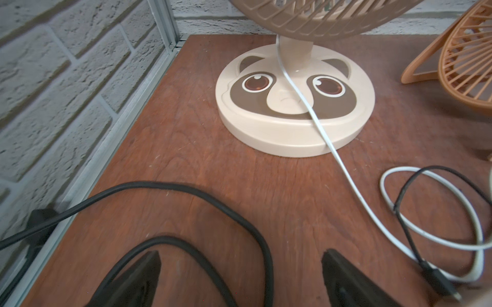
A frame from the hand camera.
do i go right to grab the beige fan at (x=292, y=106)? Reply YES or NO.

YES.

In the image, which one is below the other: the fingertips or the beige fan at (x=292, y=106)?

The fingertips.

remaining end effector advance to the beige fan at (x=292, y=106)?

15.7 centimeters.

